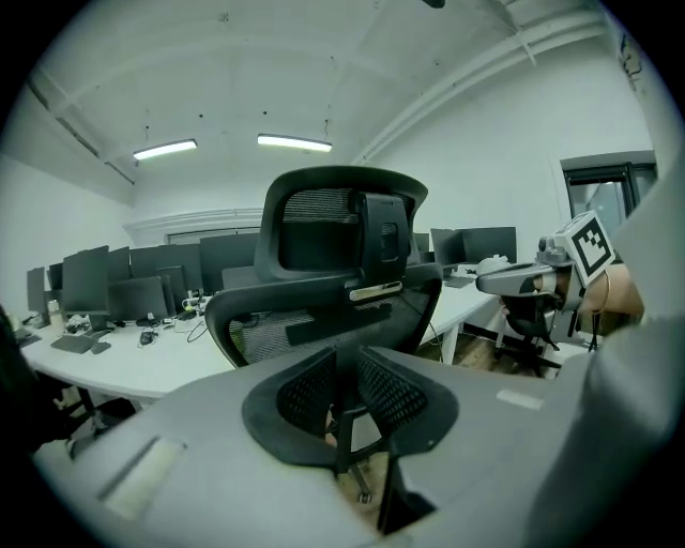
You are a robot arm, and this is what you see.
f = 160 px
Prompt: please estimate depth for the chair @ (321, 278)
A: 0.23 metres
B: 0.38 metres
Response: A

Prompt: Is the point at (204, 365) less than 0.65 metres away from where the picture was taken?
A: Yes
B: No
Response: A

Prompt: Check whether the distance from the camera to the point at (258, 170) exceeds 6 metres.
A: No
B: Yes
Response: A

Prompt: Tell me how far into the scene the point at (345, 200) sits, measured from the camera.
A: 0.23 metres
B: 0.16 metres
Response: A

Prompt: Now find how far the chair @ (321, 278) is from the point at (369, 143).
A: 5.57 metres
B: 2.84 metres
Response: B

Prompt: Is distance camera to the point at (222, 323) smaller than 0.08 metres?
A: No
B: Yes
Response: A

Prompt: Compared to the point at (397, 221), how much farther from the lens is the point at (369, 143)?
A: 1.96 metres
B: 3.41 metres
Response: A

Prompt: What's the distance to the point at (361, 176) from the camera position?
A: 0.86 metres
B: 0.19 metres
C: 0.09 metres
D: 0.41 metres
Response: B

